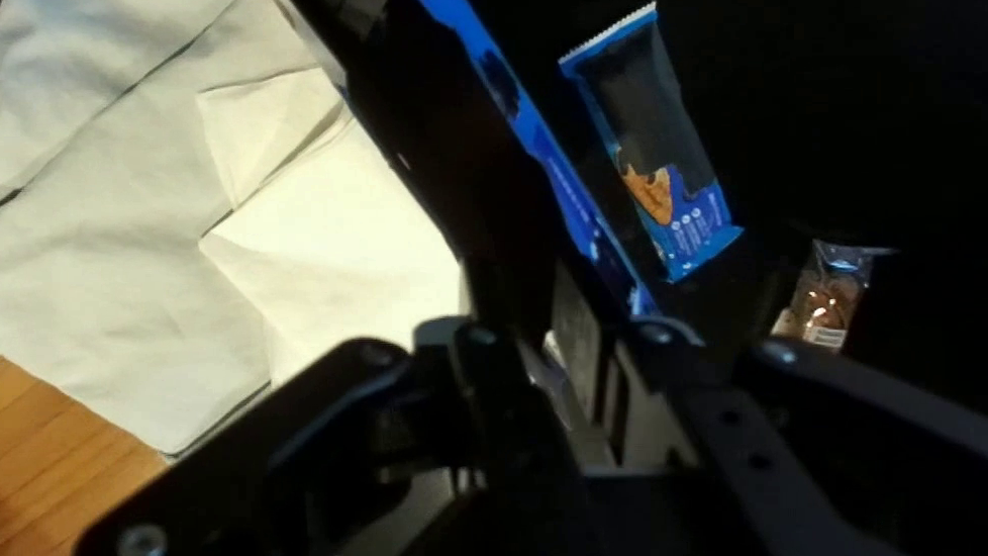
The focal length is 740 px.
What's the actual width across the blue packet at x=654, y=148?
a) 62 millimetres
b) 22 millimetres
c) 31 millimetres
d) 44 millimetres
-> d
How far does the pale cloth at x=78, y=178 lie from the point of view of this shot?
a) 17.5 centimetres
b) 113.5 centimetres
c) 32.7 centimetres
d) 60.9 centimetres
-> c
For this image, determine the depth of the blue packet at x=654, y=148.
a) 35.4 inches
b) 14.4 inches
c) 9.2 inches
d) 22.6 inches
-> b
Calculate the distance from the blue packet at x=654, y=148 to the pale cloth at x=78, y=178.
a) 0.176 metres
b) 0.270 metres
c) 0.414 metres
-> b
